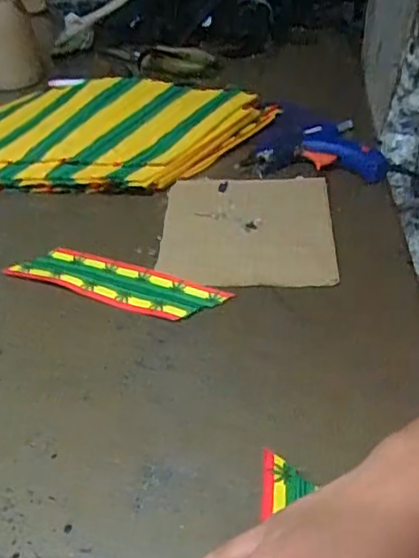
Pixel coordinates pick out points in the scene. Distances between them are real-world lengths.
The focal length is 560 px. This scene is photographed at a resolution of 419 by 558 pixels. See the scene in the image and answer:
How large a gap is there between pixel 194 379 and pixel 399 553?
0.190 meters

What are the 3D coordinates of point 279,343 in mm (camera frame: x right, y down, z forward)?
(54, 50, 428)

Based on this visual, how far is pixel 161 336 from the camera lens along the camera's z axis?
436mm

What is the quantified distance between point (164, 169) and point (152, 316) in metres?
0.191

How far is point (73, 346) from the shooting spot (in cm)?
43.6

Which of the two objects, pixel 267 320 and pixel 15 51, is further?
pixel 15 51

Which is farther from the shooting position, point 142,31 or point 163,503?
point 142,31

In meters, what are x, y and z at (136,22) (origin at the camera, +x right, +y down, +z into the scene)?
(-0.108, -0.377, 0.872)

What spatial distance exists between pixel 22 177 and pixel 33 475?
0.344 metres

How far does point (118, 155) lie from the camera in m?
0.615

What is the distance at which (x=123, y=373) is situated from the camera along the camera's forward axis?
41.2 centimetres

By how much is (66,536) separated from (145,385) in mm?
118

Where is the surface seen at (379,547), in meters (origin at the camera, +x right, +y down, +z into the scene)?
(0.079, 0.125, 0.253)

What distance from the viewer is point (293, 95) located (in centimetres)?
108.6

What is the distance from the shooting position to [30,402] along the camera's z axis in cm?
39.6

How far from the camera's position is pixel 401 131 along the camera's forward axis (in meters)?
0.609

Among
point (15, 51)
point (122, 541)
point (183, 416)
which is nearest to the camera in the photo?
point (122, 541)

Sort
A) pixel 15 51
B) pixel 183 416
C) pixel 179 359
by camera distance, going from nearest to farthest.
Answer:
pixel 183 416 → pixel 179 359 → pixel 15 51

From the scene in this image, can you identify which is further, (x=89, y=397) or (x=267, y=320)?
(x=267, y=320)

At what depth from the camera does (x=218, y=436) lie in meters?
0.367

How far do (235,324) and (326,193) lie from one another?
0.658 feet

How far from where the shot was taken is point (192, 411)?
38.4 centimetres

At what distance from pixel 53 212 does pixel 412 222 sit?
39.2cm
